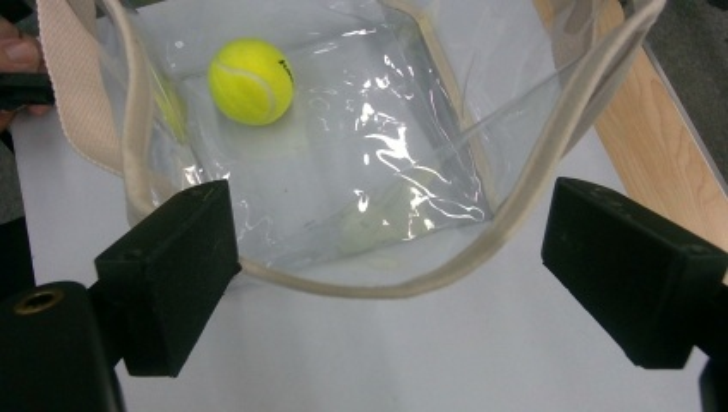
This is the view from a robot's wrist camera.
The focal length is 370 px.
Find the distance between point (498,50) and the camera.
approx. 346 millimeters

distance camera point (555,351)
approx. 296 millimeters

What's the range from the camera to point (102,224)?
approx. 315 millimeters

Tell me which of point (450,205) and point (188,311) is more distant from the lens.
point (450,205)

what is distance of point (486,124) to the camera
approx. 329 millimeters

